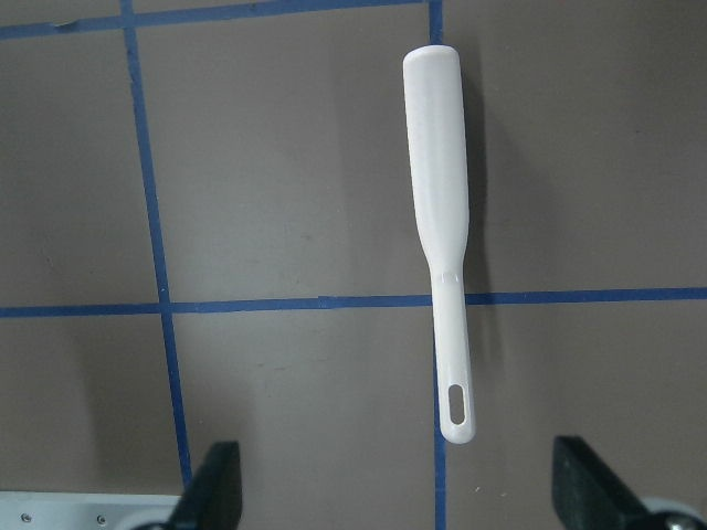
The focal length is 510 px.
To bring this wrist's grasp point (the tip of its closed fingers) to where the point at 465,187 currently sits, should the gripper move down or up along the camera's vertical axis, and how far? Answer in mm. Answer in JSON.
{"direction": "up", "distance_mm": 113}

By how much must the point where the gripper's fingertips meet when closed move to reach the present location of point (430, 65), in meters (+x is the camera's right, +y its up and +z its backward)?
(0.036, 0.190, -0.178)

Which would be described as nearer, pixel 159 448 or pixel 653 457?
pixel 653 457

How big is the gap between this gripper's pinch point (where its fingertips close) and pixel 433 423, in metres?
0.309

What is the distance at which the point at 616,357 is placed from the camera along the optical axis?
1.405 feet

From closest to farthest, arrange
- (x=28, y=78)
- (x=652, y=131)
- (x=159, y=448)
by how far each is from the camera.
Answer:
(x=652, y=131)
(x=28, y=78)
(x=159, y=448)

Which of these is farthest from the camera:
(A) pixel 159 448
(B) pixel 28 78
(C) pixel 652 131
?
(A) pixel 159 448

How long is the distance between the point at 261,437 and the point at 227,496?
0.358m

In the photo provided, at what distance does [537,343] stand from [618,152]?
0.543 feet

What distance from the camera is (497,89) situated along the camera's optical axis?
39.1cm

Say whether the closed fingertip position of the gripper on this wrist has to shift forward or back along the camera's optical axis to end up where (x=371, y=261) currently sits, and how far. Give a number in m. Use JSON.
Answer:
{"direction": "forward", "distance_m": 0.266}

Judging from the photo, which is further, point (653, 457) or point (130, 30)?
point (653, 457)

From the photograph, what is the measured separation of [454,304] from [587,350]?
148mm

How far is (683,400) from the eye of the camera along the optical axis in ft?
1.416

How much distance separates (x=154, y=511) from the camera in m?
0.485

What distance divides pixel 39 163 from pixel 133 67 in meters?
0.118

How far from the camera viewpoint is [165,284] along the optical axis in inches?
17.56

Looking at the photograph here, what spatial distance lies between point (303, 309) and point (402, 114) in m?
0.182

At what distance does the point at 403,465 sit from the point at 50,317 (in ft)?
1.139

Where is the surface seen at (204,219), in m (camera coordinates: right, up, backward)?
(-0.131, 0.036, -0.431)

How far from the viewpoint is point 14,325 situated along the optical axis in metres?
0.465

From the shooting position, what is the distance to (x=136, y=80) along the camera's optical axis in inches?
16.21

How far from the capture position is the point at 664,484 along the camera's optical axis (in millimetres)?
448

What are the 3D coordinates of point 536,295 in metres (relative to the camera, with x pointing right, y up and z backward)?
(0.146, -0.028, -0.422)

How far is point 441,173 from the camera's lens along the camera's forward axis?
353mm

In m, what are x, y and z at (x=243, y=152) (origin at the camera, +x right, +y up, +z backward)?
(-0.095, 0.089, -0.416)

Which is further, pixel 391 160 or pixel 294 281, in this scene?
pixel 294 281
